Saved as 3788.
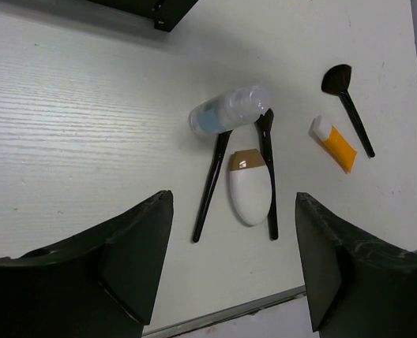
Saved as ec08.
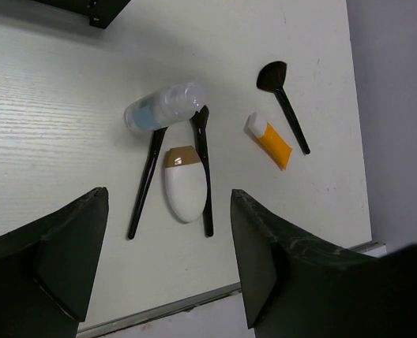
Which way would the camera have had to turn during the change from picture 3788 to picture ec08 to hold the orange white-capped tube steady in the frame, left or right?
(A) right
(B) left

B

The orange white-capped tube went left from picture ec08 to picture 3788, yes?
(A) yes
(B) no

B

